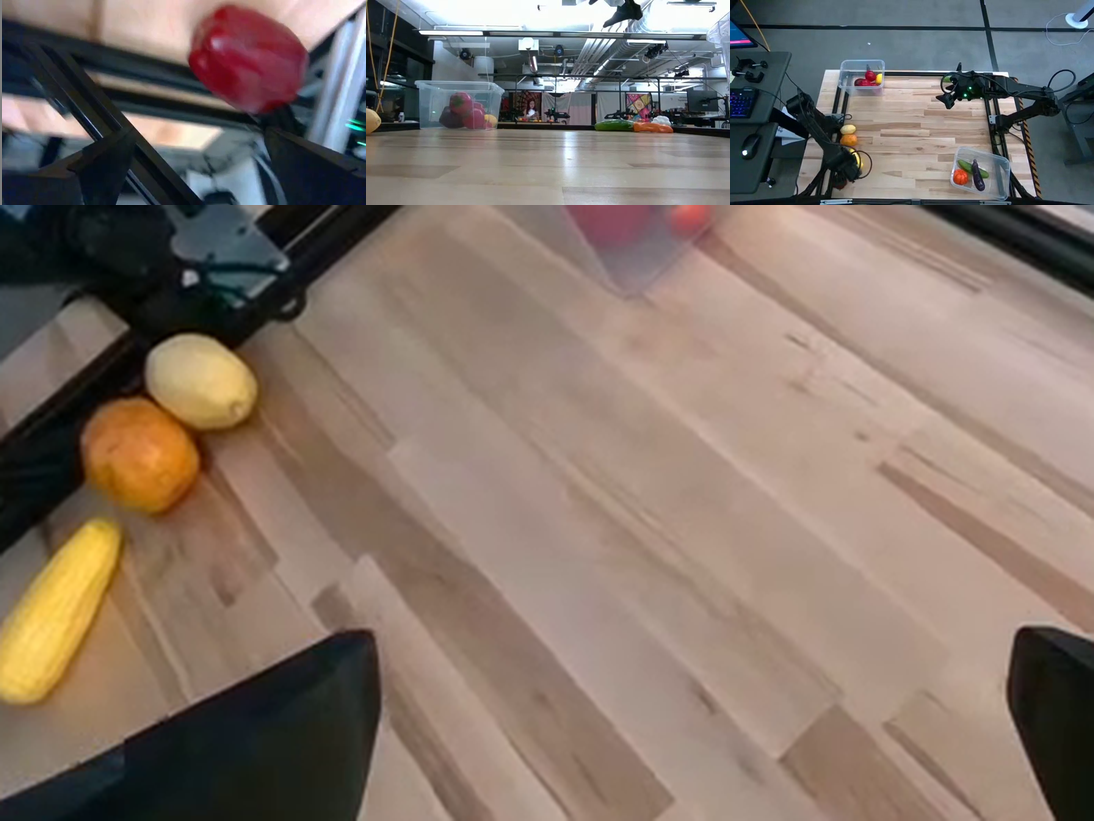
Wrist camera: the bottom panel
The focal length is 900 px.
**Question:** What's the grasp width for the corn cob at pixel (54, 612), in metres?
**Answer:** 0.043 metres

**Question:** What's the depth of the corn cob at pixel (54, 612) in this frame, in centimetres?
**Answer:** 53.3 centimetres

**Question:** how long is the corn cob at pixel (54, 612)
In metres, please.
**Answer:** 0.120 metres

